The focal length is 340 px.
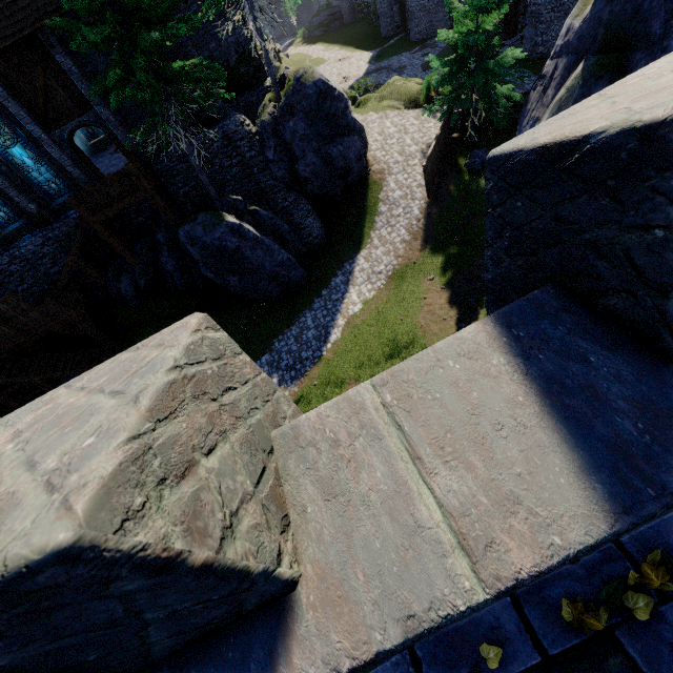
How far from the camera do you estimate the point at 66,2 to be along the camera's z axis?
1055cm

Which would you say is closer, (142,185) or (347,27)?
(142,185)

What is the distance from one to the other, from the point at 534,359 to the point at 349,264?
18915mm

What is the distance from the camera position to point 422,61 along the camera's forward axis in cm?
3544

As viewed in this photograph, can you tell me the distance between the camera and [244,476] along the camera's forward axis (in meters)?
1.24

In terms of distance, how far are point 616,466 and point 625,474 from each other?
0.03m

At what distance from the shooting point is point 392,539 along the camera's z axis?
1.26 meters

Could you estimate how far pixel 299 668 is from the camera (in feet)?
3.69

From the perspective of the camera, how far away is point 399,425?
4.97 ft

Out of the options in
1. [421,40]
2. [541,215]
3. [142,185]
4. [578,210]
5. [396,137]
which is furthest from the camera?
[421,40]

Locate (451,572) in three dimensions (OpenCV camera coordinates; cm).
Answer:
(39, 80, 114)

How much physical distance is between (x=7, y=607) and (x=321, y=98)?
1990cm

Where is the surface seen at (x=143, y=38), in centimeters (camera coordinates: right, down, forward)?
(-681, -1051, 1187)

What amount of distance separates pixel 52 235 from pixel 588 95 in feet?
84.5

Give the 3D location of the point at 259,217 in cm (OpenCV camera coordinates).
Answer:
(-421, -651, 1834)

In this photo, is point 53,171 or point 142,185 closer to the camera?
point 142,185

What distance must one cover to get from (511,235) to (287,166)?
62.0 ft

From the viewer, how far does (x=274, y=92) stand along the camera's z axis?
15891 millimetres

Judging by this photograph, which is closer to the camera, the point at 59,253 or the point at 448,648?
the point at 448,648

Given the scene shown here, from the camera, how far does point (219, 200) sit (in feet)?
56.5

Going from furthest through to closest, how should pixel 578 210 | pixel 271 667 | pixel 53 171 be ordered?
pixel 53 171, pixel 578 210, pixel 271 667

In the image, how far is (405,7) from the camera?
42.8 metres

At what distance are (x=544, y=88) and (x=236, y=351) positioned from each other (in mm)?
21299
